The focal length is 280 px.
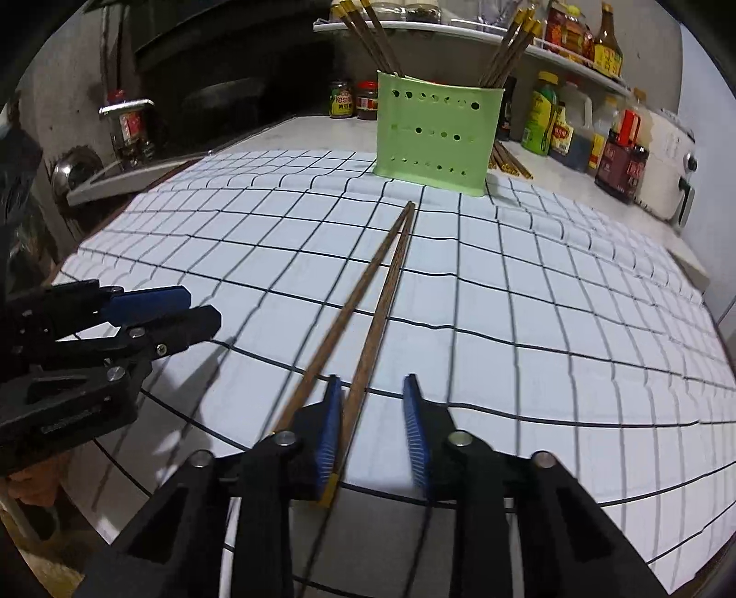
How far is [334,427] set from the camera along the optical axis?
0.298 feet

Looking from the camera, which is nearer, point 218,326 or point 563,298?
point 218,326

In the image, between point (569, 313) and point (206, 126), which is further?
point (206, 126)

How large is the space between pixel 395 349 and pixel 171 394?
0.127m

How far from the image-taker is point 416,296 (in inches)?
6.93

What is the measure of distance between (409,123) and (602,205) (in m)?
0.409

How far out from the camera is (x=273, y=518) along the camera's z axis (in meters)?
0.047

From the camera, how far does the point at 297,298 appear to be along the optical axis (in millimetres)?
172

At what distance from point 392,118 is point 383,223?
0.453 ft

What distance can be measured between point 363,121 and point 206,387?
0.739m

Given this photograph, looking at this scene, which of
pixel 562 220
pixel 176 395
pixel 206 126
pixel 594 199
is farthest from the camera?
pixel 206 126

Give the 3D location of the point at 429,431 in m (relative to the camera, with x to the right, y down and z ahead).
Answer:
(0.019, 0.037, 0.084)

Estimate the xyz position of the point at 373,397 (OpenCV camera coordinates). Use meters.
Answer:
(0.001, 0.039, 0.130)

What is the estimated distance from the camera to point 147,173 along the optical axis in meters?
0.467

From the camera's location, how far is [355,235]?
22.1 cm

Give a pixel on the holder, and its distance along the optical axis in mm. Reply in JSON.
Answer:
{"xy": [434, 133], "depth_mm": 253}

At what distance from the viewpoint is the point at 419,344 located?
0.496 feet

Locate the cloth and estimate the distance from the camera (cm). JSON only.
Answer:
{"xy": [552, 299], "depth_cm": 18.0}

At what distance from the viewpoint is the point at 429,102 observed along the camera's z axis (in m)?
0.229
